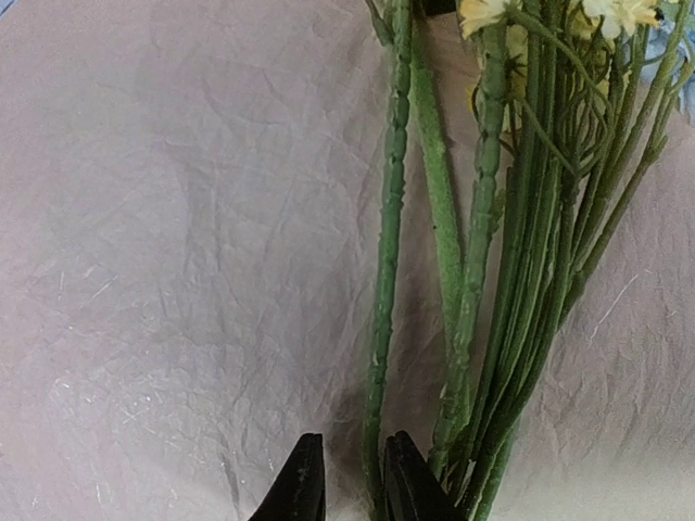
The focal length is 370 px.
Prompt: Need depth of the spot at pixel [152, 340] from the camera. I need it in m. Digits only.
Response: 0.103

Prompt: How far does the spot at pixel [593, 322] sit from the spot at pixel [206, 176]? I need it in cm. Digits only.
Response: 13.2

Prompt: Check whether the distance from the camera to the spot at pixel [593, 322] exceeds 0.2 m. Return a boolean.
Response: False

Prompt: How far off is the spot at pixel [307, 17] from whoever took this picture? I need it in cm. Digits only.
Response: 11.0

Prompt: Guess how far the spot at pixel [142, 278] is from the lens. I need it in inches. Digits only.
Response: 4.1

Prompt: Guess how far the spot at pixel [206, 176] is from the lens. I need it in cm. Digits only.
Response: 10.6

